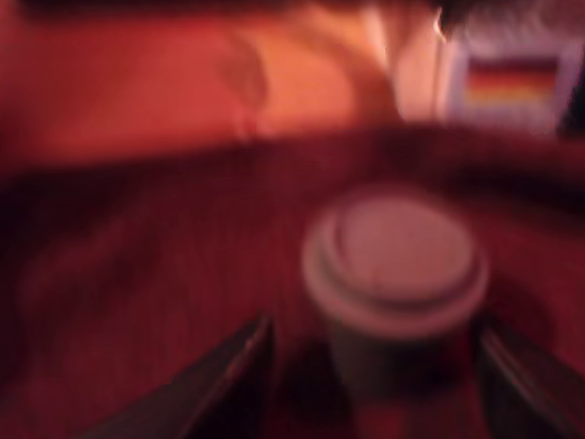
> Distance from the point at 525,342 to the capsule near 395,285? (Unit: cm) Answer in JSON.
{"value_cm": 2.7}
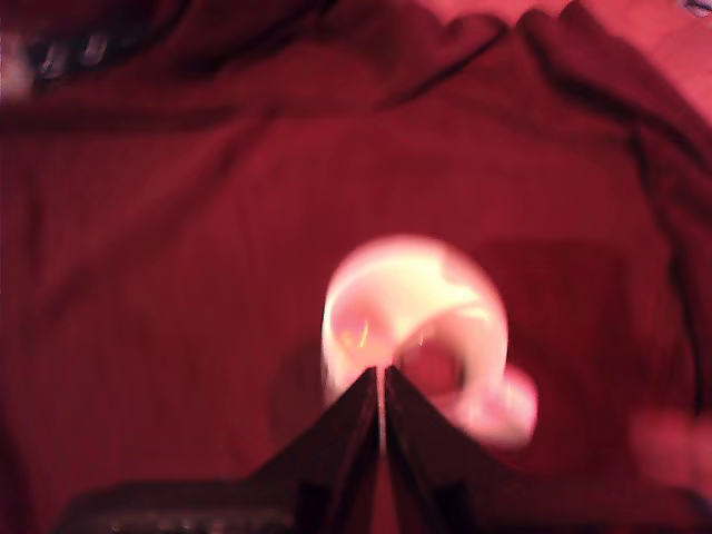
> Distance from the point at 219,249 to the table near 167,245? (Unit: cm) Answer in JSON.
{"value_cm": 3.1}
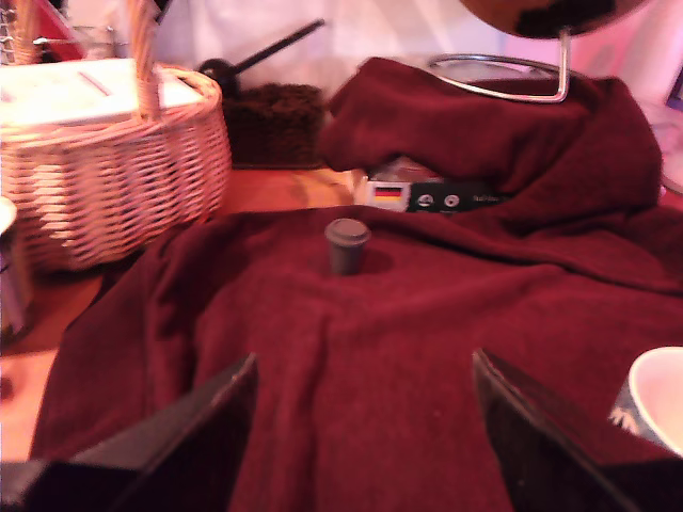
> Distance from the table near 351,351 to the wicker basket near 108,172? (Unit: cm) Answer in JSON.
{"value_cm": 21.1}
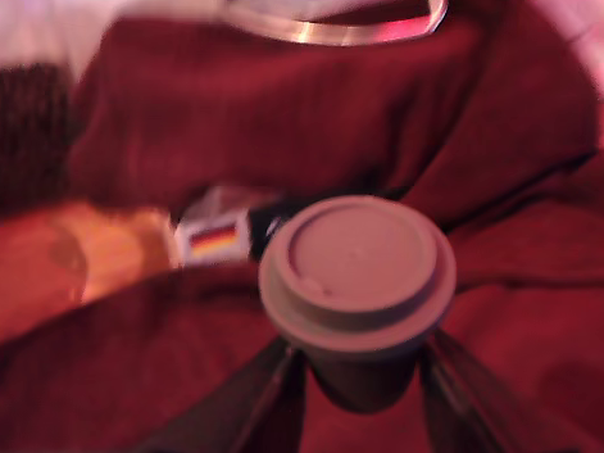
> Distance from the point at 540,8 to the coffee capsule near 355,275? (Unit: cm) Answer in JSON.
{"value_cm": 29.5}
